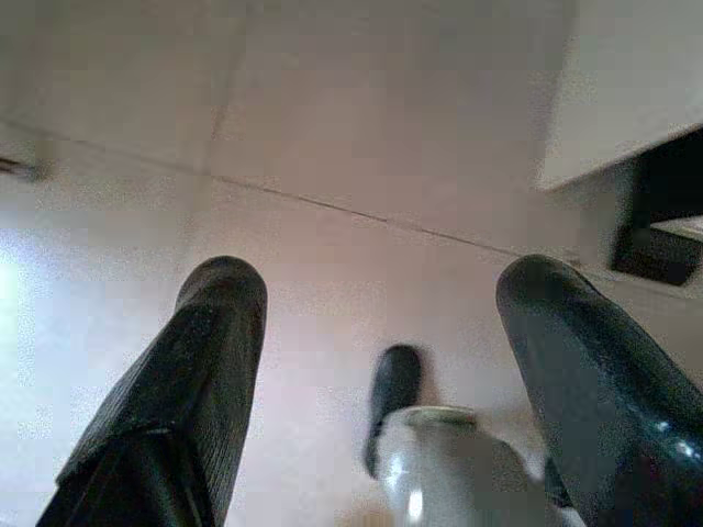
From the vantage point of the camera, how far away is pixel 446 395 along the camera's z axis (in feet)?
2.096

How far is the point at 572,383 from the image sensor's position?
0.237ft

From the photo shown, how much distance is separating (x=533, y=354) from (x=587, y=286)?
0.017 m

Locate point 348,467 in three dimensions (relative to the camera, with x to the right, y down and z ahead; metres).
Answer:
(-0.009, 0.295, 0.632)

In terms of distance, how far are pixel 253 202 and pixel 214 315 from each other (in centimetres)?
59.2

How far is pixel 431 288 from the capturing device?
64.5 cm

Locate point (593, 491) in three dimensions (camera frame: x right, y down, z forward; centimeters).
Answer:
(3.7, 3.6, 6.8)

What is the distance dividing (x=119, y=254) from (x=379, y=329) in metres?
0.389

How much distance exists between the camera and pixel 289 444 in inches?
24.94

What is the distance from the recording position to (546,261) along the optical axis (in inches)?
3.73

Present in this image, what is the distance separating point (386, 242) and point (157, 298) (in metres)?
0.338

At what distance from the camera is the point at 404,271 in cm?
64.5

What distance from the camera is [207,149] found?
0.646 m

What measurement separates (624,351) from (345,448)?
0.627m

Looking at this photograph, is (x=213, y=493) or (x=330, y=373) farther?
(x=330, y=373)

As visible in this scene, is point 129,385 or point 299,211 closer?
point 129,385

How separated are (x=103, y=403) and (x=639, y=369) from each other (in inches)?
2.92

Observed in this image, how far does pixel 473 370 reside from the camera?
641mm

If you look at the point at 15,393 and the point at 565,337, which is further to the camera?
the point at 15,393

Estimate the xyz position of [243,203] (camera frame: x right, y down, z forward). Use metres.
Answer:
(-0.161, -0.082, 0.642)

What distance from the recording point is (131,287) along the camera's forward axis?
636 millimetres
